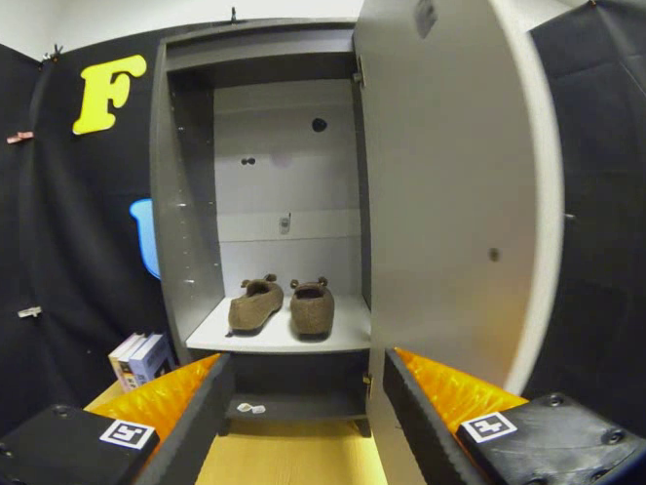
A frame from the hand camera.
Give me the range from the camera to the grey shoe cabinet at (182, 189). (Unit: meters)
about 0.54 m
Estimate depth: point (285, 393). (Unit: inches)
about 24 in
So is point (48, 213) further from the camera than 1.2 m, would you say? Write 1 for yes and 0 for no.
0
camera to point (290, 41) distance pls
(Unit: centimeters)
about 44 cm
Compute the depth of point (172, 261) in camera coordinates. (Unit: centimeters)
about 50 cm
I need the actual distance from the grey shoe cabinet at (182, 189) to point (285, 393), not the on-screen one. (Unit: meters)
about 0.52 m
